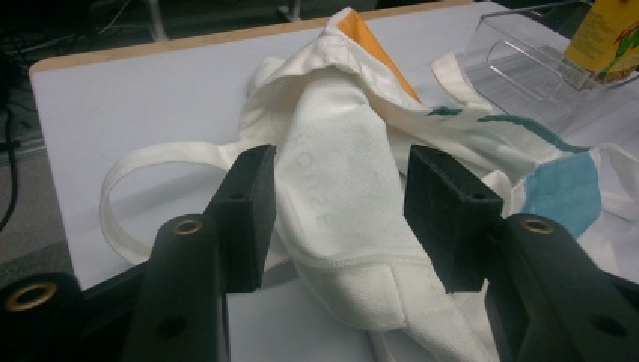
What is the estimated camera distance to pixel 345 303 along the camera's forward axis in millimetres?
135

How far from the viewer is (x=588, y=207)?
23.8cm

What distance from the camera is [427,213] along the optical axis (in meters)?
0.095

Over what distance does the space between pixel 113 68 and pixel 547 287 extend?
41.2 cm

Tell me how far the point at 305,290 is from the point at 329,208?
7.9cm

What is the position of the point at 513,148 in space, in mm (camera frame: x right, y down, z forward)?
(176, -29, 292)

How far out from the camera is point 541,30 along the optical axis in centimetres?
52.4

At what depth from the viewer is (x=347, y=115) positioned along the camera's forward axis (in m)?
0.191

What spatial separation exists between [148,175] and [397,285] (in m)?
0.217

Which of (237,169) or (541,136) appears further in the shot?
(541,136)

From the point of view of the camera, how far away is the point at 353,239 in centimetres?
16.3

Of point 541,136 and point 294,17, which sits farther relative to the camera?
point 294,17

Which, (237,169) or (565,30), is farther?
(565,30)

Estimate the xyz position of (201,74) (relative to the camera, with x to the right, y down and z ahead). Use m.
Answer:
(-0.130, -0.118, 0.363)

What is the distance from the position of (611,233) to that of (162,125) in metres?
0.425

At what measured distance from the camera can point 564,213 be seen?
0.231 meters

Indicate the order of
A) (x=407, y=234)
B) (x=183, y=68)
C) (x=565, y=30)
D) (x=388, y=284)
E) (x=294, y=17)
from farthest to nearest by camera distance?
(x=294, y=17) → (x=565, y=30) → (x=183, y=68) → (x=407, y=234) → (x=388, y=284)

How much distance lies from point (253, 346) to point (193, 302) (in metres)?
0.159

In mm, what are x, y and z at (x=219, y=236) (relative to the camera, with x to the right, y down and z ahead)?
(-23, 13, 76)

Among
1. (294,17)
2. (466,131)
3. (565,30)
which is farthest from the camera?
(294,17)

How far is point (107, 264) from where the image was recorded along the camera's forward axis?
0.211 metres

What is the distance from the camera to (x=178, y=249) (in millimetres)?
68

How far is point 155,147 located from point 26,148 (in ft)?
4.245
